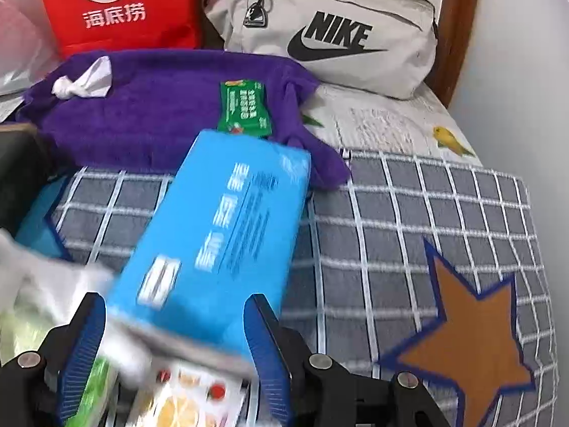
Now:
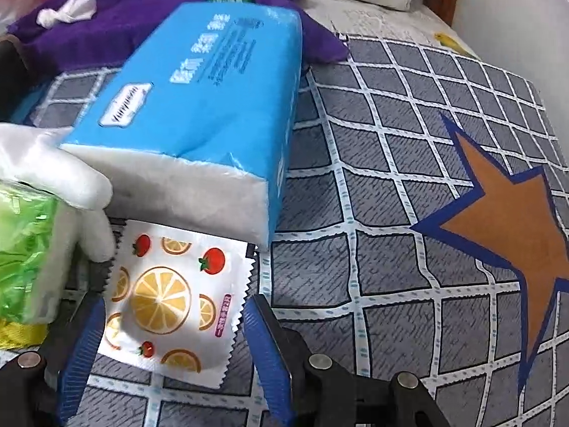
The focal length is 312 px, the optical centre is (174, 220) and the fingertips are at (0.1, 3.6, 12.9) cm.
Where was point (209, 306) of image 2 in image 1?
[212, 422]
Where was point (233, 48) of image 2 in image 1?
[250, 223]
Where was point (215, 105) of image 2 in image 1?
[231, 297]
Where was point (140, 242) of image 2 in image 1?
[162, 374]
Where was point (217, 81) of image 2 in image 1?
[234, 271]
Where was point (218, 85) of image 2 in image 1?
[235, 277]
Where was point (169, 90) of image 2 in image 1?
[194, 275]
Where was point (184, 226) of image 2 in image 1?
[196, 363]
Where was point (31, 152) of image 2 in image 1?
[74, 299]
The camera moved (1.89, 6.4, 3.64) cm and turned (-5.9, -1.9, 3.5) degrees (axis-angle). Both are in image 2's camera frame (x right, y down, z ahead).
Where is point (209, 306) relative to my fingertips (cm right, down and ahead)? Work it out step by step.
Same point in image 1: (212, 422)
Lens distortion: too large to triangulate
Depth by eye ~ 12.9 cm
Right of the camera ~ 1.5 cm
Down from the camera ~ 3.7 cm
Offset = (right, down, depth) - fingertips = (1.5, 3.7, 12.9) - (0.1, 3.6, 12.9) = (1.4, 0.1, 0.0) cm
Would closing now pinch that exact spot? yes
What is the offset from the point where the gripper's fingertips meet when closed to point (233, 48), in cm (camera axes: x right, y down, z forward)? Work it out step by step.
Same point in image 1: (250, 223)
Lens distortion: too large to triangulate
Depth by eye ~ 13.2 cm
Right of the camera ~ 2.8 cm
Down from the camera ~ -8.3 cm
Offset = (right, down, depth) - fingertips = (2.8, -8.3, 13.2) - (0.1, 3.6, 12.9) = (2.7, -11.9, 0.3) cm
Would closing now pinch that exact spot? no
